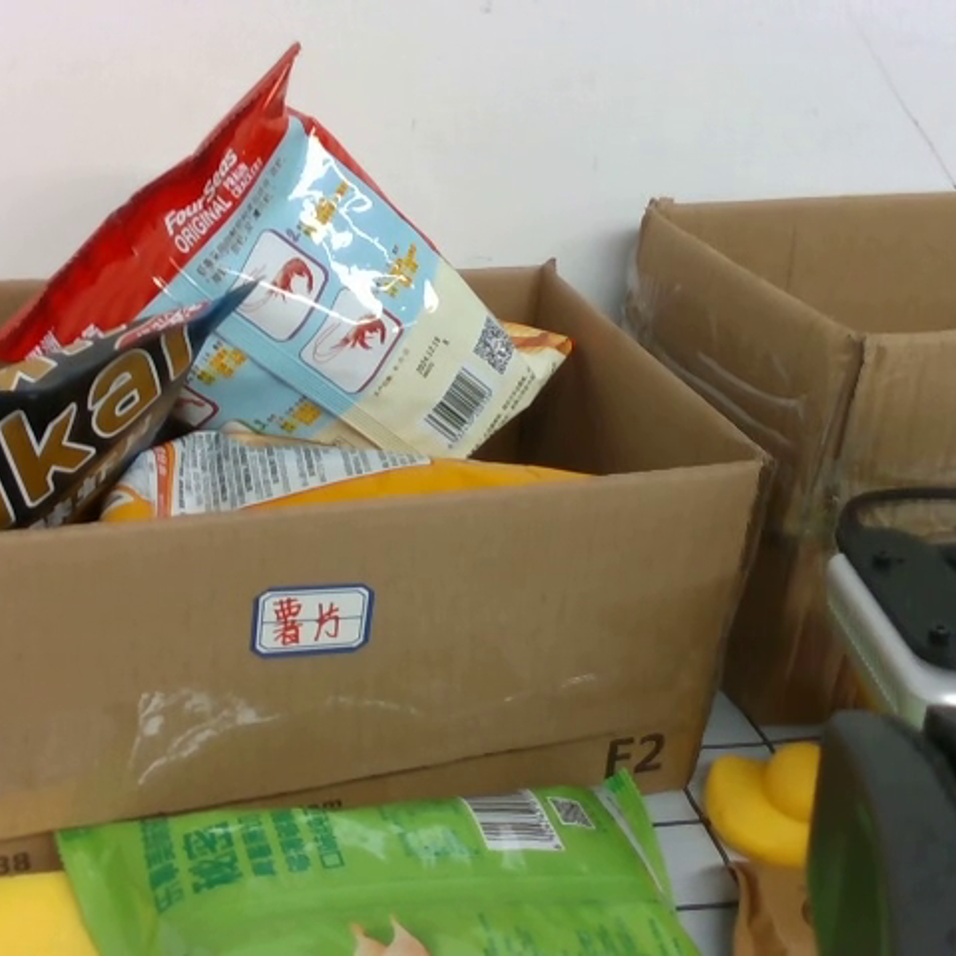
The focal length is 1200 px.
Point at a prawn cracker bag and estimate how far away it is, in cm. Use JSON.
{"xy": [552, 871], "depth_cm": 37.9}
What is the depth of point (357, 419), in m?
0.482
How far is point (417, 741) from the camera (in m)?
0.415
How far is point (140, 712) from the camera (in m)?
0.370
